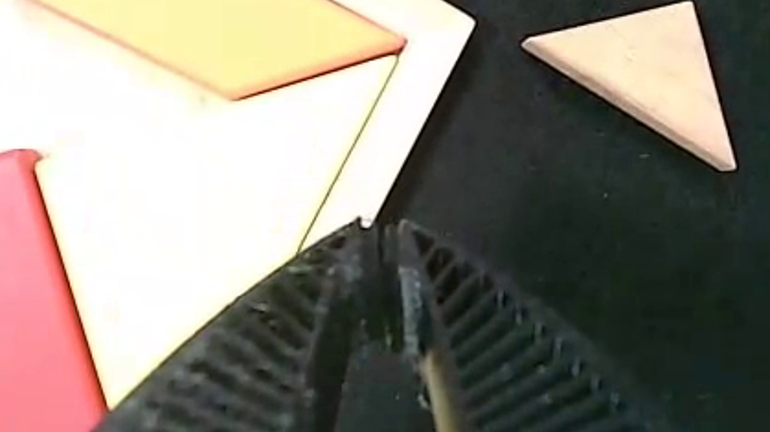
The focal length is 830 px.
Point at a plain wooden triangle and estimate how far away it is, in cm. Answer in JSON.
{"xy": [644, 76], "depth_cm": 16.8}
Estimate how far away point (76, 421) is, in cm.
15.6
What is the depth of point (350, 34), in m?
0.163
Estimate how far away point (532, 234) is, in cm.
17.0
